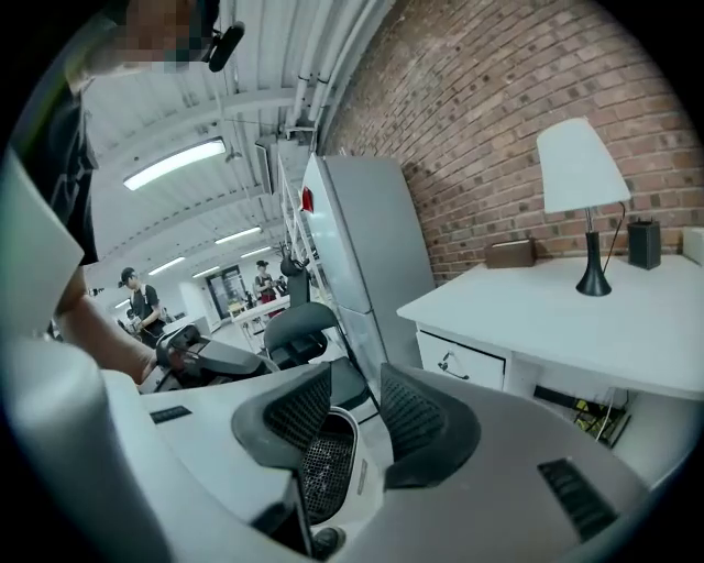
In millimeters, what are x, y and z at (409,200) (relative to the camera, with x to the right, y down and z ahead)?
(345, -515, 943)

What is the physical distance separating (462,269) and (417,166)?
2.295 ft

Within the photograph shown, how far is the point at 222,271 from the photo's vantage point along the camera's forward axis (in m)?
4.071

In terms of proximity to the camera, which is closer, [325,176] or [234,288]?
[325,176]

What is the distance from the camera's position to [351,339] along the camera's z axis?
118.7cm

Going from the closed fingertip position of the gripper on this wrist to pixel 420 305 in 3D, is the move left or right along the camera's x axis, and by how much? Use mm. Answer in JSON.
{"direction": "right", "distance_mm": 234}

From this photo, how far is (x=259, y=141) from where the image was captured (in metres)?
1.505

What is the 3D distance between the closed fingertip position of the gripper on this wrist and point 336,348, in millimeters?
2011

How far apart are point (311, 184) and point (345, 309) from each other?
0.779 meters

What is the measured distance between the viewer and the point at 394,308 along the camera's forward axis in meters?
0.889

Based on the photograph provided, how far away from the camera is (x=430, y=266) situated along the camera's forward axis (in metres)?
1.098

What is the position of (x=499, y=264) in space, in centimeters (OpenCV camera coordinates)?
(62.2, -8.0, 57.3)

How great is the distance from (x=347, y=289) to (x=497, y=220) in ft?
2.775

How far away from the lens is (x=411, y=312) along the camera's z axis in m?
0.507

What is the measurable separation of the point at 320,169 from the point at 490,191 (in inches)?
32.10

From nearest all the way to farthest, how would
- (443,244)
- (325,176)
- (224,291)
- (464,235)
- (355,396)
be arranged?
(355,396) → (325,176) → (464,235) → (443,244) → (224,291)

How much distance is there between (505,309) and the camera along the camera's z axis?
32.2 cm

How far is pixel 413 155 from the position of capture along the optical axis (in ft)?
2.842

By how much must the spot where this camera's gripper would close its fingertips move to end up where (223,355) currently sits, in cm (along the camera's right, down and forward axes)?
(-14.1, 2.9, 4.4)

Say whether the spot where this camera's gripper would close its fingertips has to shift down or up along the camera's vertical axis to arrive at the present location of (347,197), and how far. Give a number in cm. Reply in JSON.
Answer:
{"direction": "up", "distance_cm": 48.0}

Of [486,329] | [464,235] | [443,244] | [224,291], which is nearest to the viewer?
[486,329]

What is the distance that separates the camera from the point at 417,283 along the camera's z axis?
0.963 metres

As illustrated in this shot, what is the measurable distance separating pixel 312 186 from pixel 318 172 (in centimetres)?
13.1

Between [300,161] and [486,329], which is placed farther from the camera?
[300,161]

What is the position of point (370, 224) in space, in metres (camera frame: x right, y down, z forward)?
(0.081, -0.301, 0.825)

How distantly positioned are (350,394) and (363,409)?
481mm

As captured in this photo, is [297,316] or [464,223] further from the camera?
[297,316]
